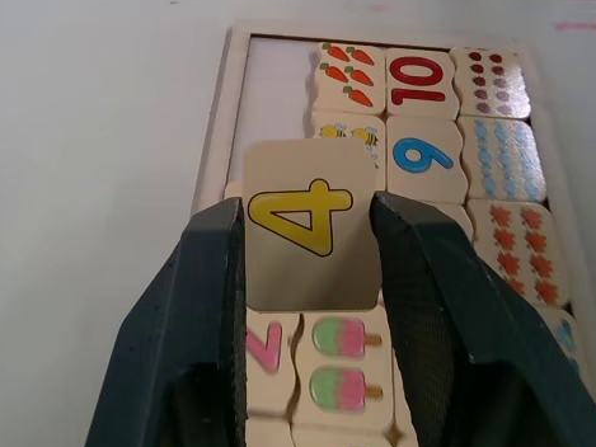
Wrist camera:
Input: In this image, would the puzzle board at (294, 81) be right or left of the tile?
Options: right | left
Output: left
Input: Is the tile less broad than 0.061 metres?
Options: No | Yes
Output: Yes
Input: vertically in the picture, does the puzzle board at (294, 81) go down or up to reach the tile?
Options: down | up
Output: down
